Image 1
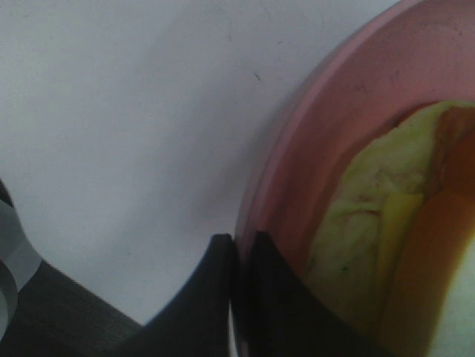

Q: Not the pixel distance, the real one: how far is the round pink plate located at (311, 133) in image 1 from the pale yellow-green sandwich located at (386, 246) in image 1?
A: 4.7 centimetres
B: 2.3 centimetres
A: A
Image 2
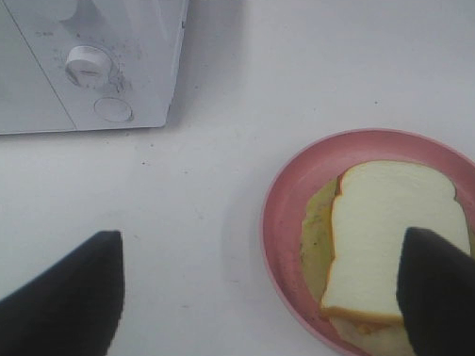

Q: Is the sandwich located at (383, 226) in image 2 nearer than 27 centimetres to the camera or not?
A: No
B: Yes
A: A
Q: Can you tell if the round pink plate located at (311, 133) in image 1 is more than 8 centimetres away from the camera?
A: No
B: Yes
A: B
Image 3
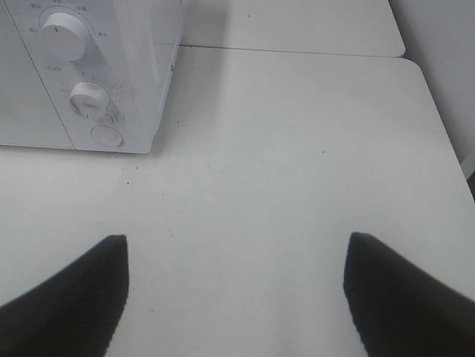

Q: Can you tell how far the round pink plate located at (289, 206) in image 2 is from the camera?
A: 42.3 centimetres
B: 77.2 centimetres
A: A
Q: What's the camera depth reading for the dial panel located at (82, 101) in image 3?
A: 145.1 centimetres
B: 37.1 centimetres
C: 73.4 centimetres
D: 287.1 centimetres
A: B
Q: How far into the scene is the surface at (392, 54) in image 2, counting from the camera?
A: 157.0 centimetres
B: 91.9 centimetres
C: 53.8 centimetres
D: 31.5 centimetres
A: C
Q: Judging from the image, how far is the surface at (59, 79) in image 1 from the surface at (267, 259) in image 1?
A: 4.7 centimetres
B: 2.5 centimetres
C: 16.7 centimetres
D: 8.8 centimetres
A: C
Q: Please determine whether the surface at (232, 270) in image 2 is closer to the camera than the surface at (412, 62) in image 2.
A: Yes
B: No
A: A
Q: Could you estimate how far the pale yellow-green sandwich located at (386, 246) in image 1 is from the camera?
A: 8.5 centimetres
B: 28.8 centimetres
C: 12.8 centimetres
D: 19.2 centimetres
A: C
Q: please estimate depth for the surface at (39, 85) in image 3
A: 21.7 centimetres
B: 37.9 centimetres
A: B
